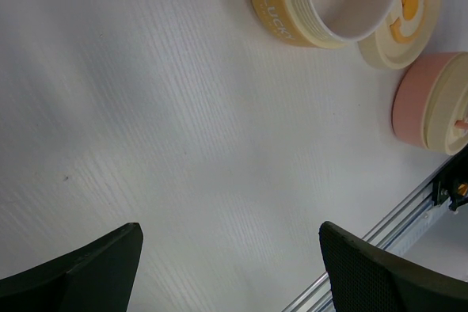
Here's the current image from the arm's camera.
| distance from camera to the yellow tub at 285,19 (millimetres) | 214 |
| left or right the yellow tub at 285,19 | right |
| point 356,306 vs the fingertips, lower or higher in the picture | lower |
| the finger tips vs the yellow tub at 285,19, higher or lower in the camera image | lower |
